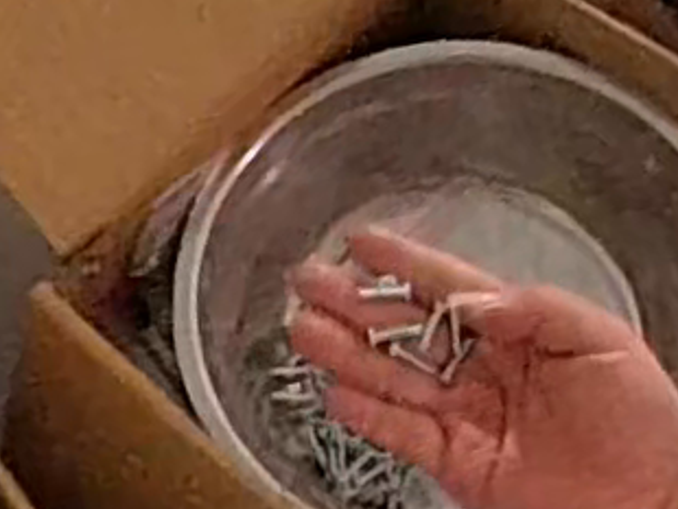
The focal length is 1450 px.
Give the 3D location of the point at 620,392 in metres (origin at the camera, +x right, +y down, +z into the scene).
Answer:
(0.097, 0.048, 0.509)

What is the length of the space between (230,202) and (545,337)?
0.204 metres

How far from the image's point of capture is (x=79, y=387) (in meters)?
0.606

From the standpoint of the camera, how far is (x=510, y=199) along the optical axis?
734mm

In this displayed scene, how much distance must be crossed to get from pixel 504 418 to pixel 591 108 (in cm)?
21.8

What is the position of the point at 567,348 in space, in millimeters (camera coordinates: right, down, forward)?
(79, 33, 508)

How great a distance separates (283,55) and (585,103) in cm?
14.7

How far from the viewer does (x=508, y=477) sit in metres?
0.520

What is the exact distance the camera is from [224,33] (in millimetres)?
659

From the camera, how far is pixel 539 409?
1.692 feet

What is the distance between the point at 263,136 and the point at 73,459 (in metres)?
0.169

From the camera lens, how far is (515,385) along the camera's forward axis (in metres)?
0.523

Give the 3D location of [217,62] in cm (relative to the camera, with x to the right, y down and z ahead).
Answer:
(-5.5, -8.8, 65.7)

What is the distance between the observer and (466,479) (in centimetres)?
52.4

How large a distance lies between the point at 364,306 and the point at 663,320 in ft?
0.718

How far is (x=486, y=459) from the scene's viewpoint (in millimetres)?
523

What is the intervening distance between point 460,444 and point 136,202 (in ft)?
0.674

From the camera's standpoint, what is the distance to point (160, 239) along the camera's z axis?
0.652 meters
